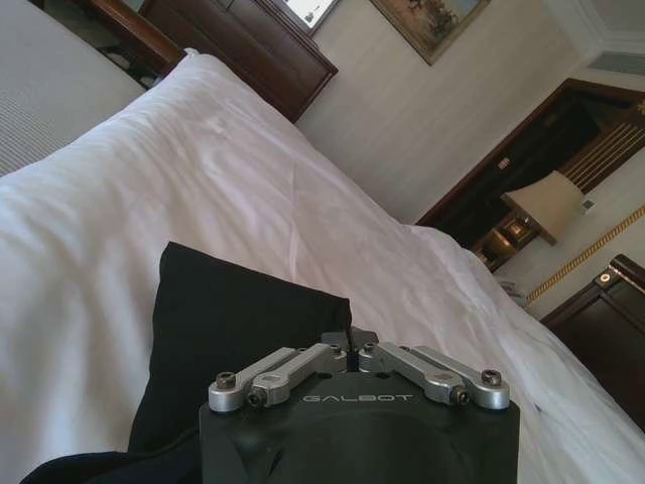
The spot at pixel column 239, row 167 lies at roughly 71.4 cm from the camera.
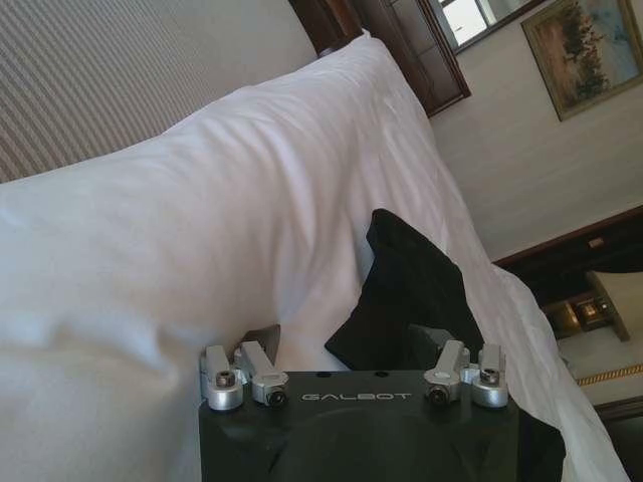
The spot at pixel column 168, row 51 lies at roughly 52.3 cm from the camera.
